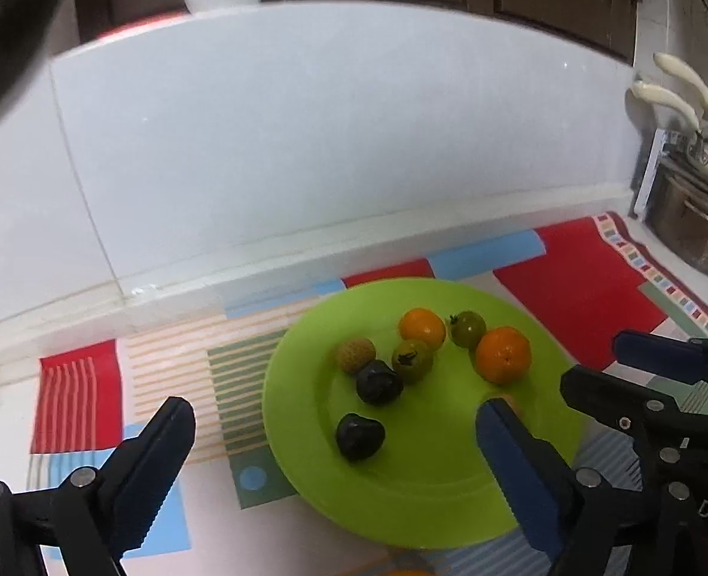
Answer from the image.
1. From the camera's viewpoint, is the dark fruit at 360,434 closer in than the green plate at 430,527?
No
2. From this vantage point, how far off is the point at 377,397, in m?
0.225 m
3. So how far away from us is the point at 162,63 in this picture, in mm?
182 mm
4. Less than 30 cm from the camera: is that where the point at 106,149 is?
Yes
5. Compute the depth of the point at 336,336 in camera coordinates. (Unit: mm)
273 mm
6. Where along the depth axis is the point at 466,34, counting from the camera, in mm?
247 mm
